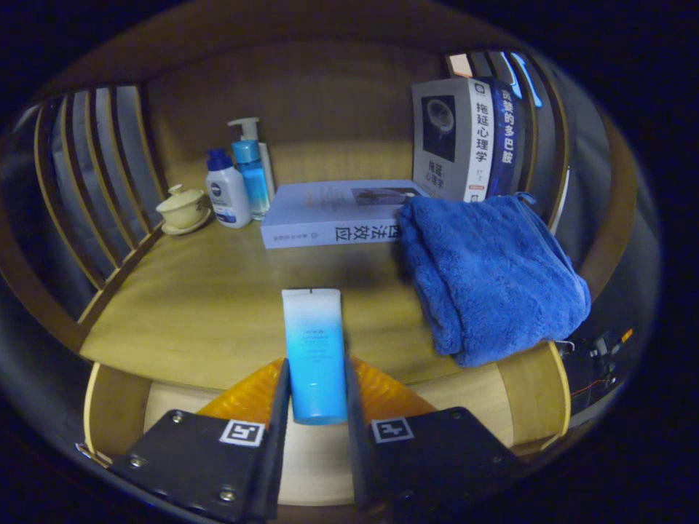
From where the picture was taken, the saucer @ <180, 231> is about 0.304 m away.
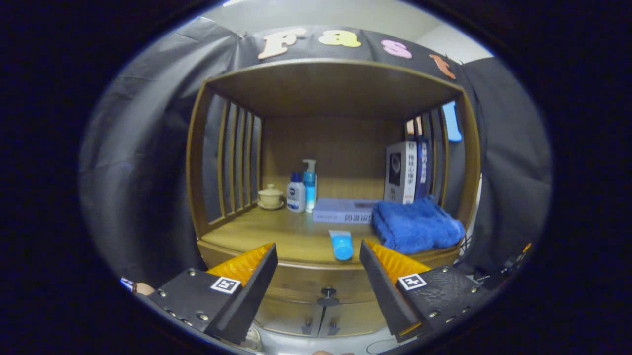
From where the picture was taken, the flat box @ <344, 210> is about 0.423 m away.
